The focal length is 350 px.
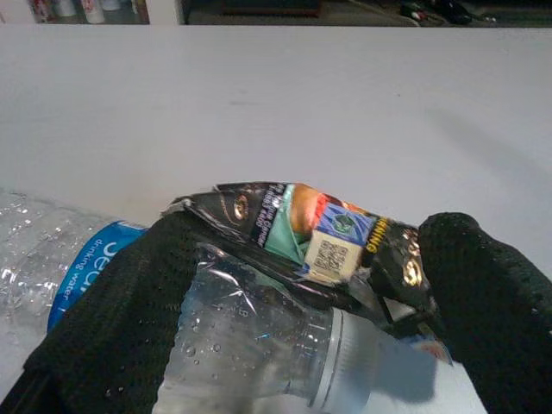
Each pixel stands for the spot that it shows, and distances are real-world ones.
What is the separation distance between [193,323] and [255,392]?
31 millimetres

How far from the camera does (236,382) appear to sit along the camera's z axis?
11.3 cm

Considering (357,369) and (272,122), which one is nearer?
(357,369)

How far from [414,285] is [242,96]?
0.209 metres

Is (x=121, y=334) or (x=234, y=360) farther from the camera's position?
(x=234, y=360)

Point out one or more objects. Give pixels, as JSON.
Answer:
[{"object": "clear plastic bottle", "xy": [260, 345]}]

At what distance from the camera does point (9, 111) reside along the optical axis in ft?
0.828

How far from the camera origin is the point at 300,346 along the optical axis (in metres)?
0.114

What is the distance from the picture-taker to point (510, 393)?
2.50 inches

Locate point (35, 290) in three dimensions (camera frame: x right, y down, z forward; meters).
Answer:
(-0.076, 0.026, 0.109)

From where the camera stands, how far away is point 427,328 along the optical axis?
114 millimetres

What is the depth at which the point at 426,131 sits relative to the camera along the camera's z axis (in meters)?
0.248

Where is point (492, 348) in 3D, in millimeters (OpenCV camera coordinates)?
(42, 28, 69)

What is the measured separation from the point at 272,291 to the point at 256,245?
0.017 metres

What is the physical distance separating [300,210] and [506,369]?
3.02 inches

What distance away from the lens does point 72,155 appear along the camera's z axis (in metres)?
0.214

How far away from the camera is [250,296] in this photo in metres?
0.118

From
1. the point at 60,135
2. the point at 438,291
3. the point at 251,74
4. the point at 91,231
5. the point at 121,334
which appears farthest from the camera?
the point at 251,74
